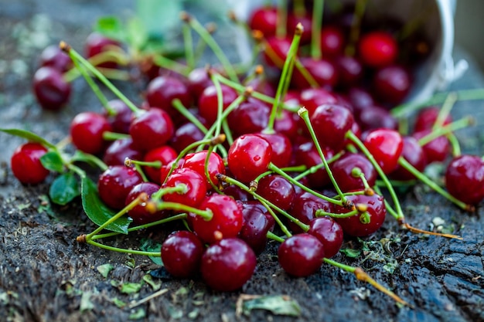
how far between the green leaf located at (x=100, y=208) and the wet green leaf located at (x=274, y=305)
3.2 inches
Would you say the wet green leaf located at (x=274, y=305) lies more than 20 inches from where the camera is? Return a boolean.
false
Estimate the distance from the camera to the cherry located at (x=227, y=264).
9.7 inches
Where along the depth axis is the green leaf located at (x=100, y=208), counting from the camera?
11.3 inches
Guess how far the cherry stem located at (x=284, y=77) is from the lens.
11.9 inches
